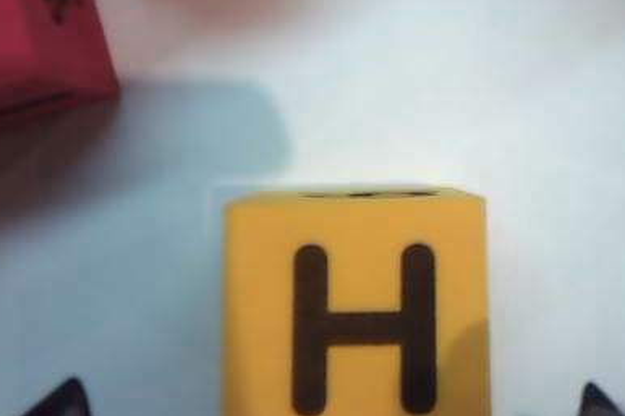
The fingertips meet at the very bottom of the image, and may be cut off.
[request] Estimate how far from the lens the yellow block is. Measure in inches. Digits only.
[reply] 5.3
